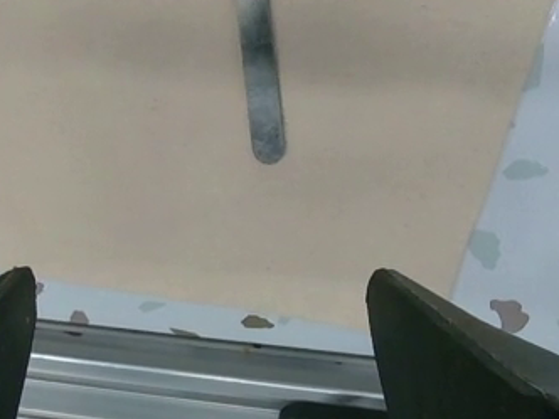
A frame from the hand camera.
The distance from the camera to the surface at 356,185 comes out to 24.0 centimetres.
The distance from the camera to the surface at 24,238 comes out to 26.1 centimetres.
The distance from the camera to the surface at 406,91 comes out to 22.0 centimetres.
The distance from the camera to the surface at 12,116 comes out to 23.0 centimetres.
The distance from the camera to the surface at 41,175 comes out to 24.3 centimetres.
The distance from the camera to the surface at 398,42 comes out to 21.2 centimetres.
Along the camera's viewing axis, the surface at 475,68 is 21.5 centimetres out.
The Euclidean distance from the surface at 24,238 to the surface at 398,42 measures 16.2 centimetres.
